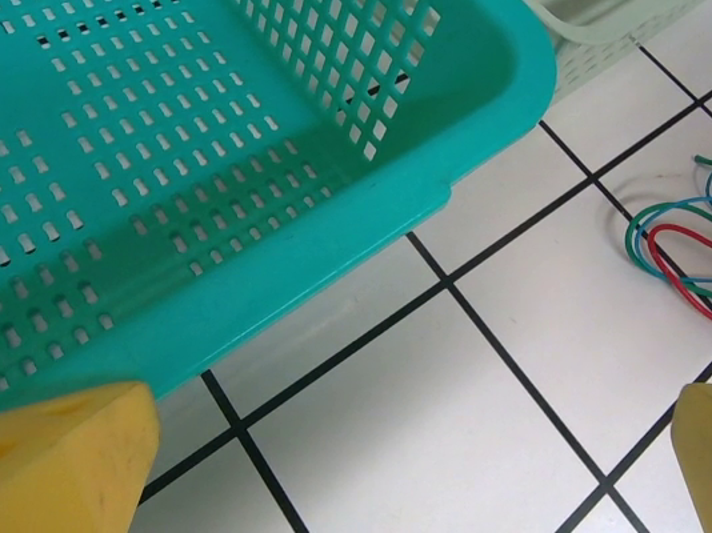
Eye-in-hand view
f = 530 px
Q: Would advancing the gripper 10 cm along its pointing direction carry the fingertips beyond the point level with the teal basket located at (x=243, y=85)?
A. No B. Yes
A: A.
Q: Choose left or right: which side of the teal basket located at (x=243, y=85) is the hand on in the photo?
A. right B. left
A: A.
